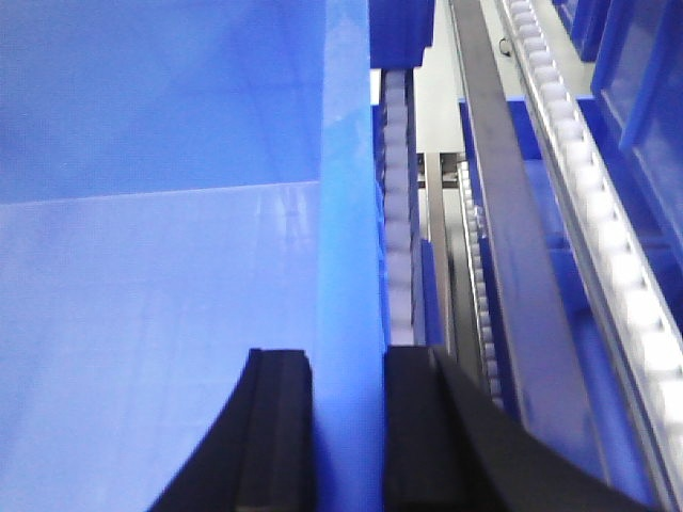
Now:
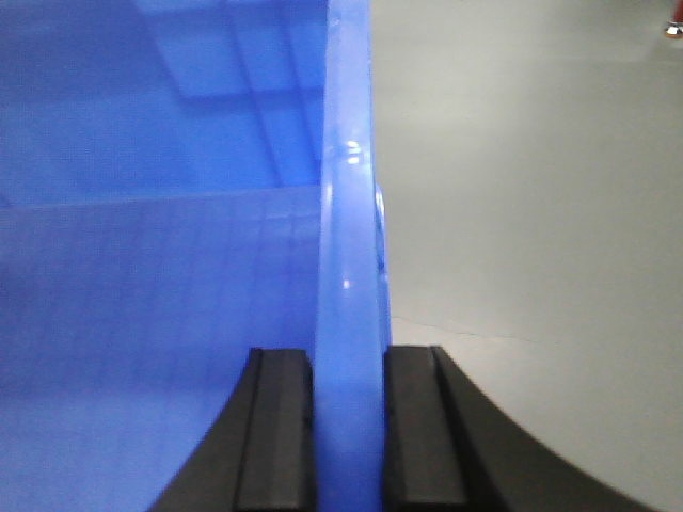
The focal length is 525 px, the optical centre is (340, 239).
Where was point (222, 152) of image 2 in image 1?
[213, 147]
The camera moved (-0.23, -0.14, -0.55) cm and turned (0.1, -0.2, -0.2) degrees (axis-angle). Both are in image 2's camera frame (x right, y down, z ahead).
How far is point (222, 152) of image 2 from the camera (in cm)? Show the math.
In image 1: (213, 147)
Lens distortion: small
Without the rotation = (213, 147) rotated by (-0.1, 0.2, 0.2) degrees = (215, 148)
Parallax in x = 215 - 222 = -7 px, too small to triangulate
Estimated depth ≈ 30.8 cm
